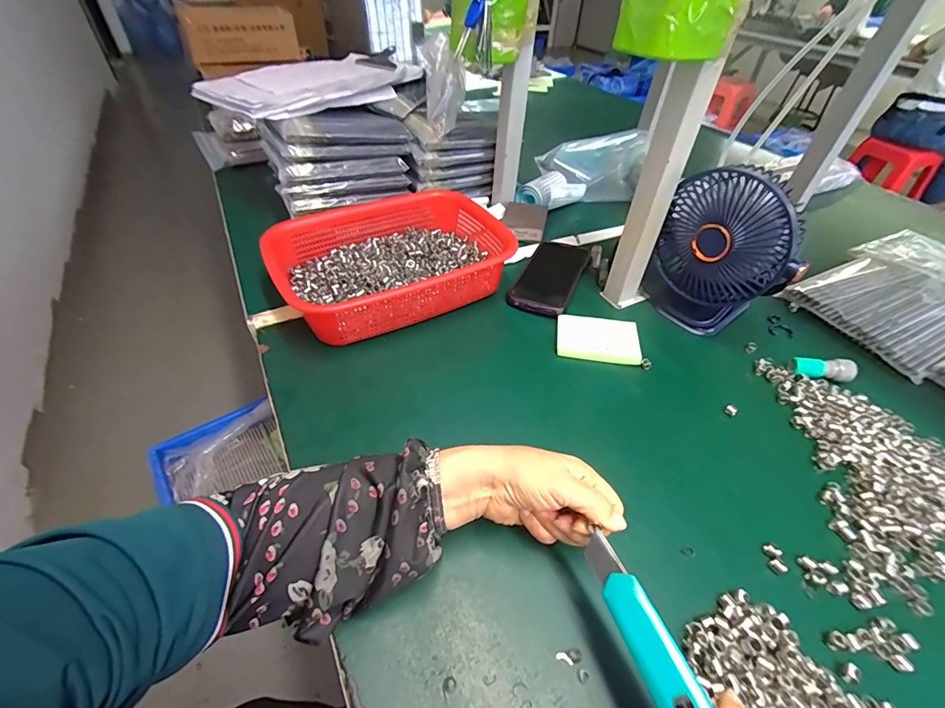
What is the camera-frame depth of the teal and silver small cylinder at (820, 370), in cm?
47.0
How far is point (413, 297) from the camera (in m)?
0.51
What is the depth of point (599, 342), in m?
0.49
